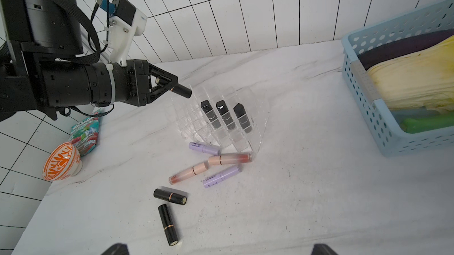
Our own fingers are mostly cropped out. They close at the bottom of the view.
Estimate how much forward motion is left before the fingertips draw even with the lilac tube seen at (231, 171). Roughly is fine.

264 millimeters.

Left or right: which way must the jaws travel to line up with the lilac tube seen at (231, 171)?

Right.

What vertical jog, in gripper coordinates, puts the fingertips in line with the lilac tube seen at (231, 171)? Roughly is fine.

Down: 129 millimeters.

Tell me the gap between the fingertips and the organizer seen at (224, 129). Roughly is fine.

361 millimeters.

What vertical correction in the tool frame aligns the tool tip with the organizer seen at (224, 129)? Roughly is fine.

Down: 80 millimeters.

